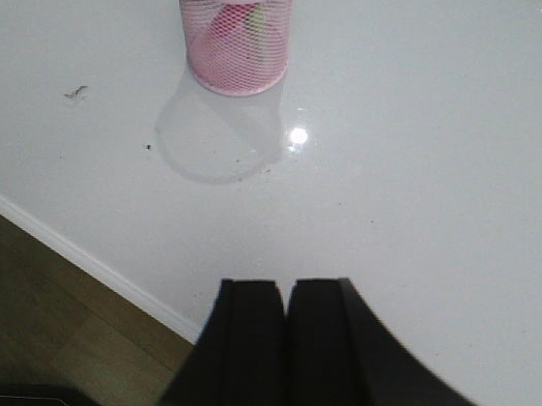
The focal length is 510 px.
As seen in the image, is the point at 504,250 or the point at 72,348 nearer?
the point at 504,250

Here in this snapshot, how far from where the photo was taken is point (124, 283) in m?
0.325

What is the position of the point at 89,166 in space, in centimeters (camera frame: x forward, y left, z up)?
(35.9, 12.7, 2.6)

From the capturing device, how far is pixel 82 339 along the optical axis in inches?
42.58

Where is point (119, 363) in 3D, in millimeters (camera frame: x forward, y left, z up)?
(1063, 307, -324)

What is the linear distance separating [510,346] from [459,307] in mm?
36

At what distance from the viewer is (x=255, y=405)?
0.077 metres

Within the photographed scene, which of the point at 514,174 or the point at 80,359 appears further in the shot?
the point at 80,359

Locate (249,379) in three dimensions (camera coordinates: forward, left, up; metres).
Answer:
(0.083, 0.003, -0.028)

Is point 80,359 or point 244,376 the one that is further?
point 80,359

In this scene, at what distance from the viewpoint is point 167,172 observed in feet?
1.179

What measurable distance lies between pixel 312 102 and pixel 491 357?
213 millimetres

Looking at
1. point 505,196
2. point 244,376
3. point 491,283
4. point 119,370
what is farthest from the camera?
point 119,370

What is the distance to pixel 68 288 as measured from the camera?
1.126 m

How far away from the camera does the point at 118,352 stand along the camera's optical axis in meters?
1.071

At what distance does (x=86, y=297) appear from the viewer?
1.119 meters

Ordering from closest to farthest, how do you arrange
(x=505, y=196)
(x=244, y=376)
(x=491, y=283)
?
(x=244, y=376)
(x=491, y=283)
(x=505, y=196)

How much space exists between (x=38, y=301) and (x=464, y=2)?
1020mm

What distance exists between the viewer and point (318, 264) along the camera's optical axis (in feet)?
1.095

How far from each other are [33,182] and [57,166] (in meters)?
0.019

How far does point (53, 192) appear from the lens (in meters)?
0.349

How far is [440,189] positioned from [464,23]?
167mm

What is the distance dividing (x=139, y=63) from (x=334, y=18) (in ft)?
0.548
